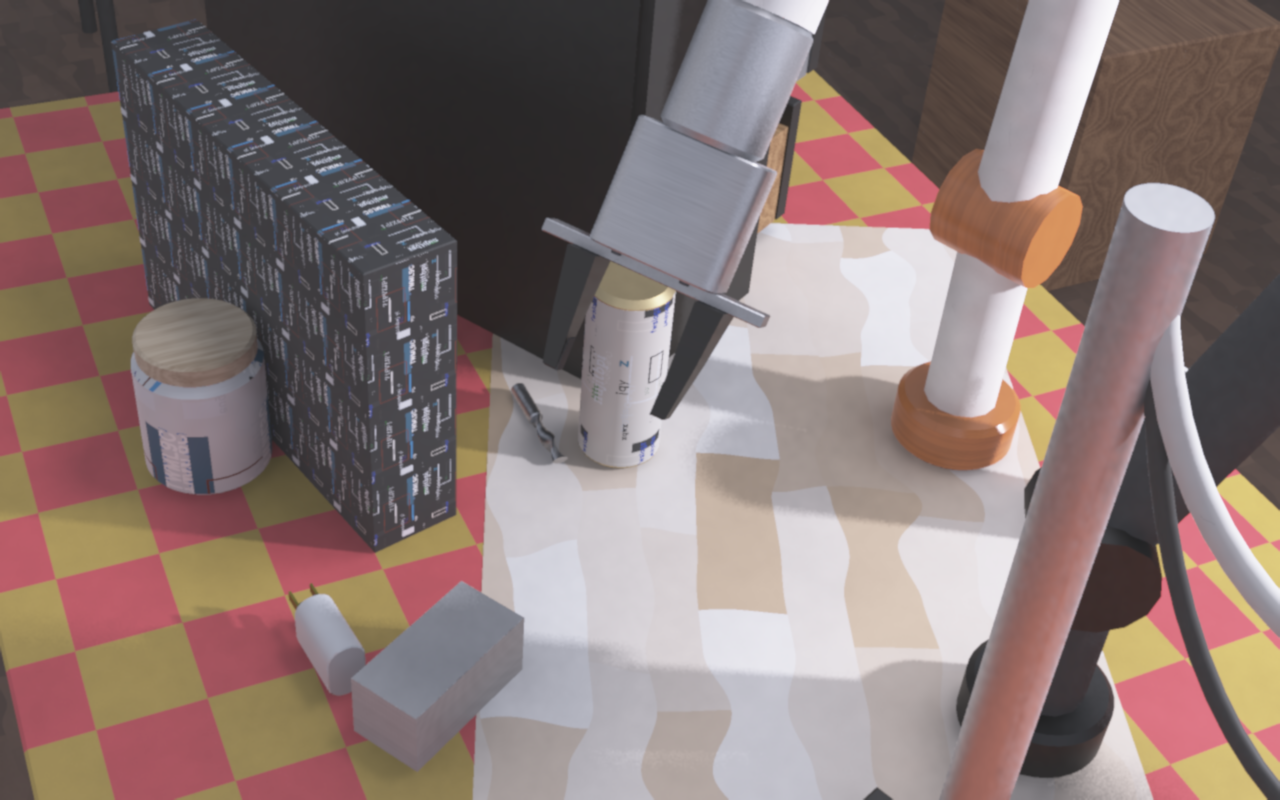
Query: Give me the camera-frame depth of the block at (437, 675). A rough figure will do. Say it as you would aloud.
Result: Eight hundred fifty-eight millimetres.
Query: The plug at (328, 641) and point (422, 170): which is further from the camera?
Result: Point (422, 170).
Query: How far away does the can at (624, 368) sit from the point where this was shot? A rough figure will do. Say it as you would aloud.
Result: One thousand millimetres.
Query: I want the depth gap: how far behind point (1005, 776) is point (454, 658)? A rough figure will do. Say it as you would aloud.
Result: One hundred forty-one millimetres.
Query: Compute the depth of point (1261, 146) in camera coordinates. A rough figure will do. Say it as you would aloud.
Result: Three thousand one hundred forty-seven millimetres.
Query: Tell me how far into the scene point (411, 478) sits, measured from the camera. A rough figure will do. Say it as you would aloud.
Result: Nine hundred sixty-seven millimetres.
